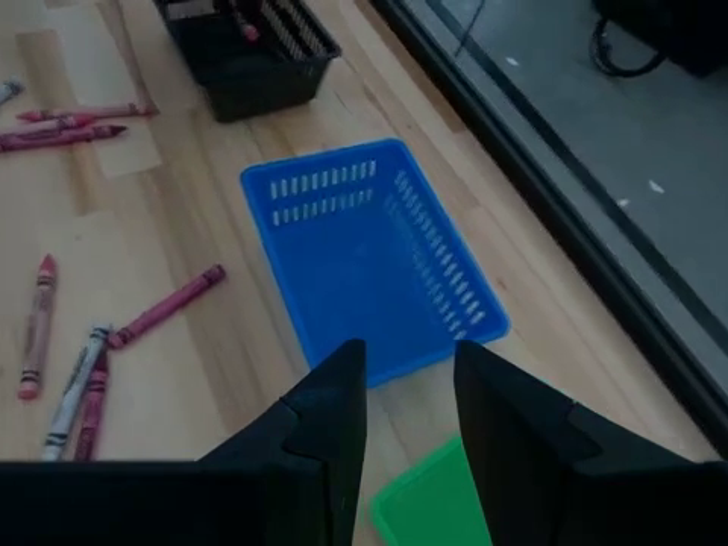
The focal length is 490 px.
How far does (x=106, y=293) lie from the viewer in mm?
309

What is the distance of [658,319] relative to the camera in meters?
0.342

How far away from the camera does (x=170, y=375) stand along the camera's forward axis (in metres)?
0.290

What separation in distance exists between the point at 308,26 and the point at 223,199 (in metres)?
0.164

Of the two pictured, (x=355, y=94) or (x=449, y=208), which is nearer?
(x=449, y=208)

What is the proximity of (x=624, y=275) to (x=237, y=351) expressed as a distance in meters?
0.276

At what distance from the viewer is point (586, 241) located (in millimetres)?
370

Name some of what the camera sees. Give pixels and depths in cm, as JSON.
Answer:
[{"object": "green basket", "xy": [428, 501], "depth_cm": 26.5}, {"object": "black basket", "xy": [251, 55], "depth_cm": 44.1}]

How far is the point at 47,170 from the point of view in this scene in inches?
13.71

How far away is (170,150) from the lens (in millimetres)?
374

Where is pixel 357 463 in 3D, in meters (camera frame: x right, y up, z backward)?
(-0.001, -0.034, -0.087)

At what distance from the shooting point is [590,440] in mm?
63

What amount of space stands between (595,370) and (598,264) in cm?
7.9

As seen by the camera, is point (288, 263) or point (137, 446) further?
point (288, 263)

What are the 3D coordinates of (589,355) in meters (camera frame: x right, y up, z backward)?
(0.157, -0.057, -0.341)

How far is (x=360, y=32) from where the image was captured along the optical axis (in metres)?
0.485

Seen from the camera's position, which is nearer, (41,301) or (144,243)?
(41,301)

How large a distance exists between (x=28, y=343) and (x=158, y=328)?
0.070 meters
